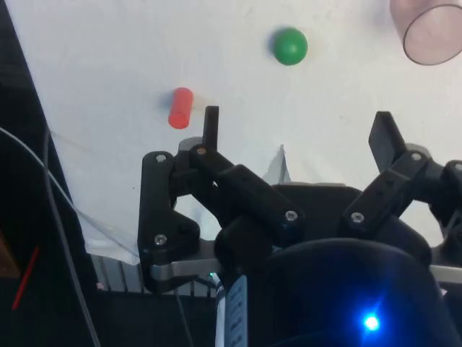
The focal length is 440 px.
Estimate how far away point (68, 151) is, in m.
0.737
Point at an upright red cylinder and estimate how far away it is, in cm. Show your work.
Pixel: (181, 107)
Endpoints: (169, 106), (191, 110)
Apparent span = sqrt((191 - 169)**2 + (110 - 106)**2) = 22 px
True span ~ 3.1 cm
Depth = focal length * true span / apparent span = 440 * 3.1 / 22 = 62.0 cm
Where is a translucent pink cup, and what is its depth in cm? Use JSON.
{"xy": [429, 29], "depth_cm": 45.3}
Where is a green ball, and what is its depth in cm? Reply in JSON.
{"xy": [291, 45], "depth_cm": 53.7}
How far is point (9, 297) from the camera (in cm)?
113.3
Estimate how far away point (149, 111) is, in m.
0.666
